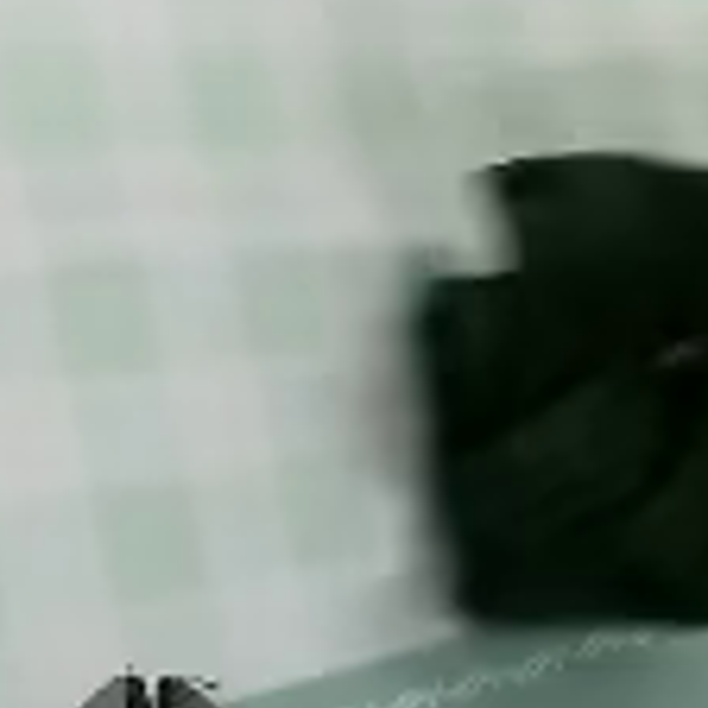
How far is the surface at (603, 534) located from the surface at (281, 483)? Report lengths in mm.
118

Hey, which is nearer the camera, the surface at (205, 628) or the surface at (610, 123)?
surface at (205, 628)

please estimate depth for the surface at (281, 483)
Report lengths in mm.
538

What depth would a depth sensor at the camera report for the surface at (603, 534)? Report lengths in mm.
557

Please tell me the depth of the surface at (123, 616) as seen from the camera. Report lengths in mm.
481

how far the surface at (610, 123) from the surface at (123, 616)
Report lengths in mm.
354

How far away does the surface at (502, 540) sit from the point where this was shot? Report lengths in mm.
573

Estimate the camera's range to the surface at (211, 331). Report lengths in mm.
537

